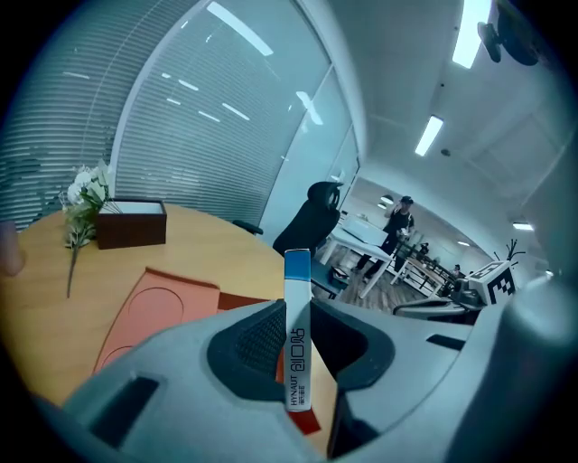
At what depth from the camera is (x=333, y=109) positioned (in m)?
1.245

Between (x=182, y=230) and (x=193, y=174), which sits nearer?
(x=182, y=230)

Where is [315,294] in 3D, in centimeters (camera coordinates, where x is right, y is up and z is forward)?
(26.9, -73.2, 151.6)

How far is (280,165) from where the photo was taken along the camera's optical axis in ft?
3.681

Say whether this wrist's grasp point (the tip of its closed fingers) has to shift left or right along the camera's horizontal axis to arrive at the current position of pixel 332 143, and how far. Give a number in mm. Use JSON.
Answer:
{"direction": "right", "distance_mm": 531}

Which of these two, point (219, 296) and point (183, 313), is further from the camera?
point (219, 296)

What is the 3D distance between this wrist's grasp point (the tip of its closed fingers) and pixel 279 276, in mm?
352

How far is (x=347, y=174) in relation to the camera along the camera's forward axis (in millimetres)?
2794

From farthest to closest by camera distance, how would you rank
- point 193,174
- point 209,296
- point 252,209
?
point 252,209 → point 193,174 → point 209,296

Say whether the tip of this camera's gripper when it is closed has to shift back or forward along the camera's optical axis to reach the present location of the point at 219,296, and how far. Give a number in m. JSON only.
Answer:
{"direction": "forward", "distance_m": 0.115}

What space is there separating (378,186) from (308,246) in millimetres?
3907

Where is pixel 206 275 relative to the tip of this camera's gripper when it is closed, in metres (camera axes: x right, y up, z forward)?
(-0.233, -0.059, 0.203)

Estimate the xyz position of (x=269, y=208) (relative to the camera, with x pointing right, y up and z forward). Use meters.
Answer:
(-0.221, 0.227, 1.283)

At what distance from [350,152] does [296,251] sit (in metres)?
2.930

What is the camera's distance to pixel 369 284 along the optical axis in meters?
1.732

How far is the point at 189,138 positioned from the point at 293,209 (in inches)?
49.81

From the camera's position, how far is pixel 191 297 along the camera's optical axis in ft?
0.577

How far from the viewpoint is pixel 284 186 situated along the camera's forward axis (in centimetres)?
129.5

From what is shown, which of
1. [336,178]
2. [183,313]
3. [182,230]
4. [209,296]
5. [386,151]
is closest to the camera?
[183,313]

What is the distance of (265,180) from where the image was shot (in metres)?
1.080

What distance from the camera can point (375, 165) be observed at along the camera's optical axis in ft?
10.559

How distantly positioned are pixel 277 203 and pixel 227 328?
4.360ft

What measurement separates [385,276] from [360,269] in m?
0.947

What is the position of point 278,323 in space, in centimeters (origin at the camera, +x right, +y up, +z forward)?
(-1.0, -6.7, 8.9)

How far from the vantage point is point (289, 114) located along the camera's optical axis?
88.0cm

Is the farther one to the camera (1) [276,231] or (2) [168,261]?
(1) [276,231]

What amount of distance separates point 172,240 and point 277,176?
99.4 cm
